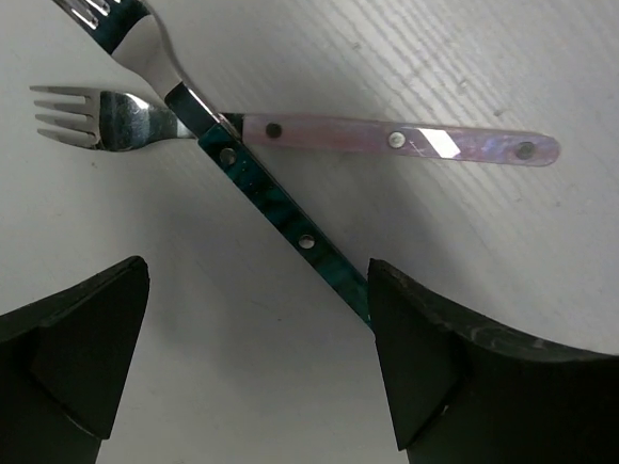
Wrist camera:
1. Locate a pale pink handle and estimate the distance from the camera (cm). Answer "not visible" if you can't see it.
396,140, 16.1 centimetres
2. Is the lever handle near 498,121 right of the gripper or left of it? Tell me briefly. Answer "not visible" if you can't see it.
not visible
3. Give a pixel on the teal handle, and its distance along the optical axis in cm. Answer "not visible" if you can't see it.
278,202, 16.9 centimetres
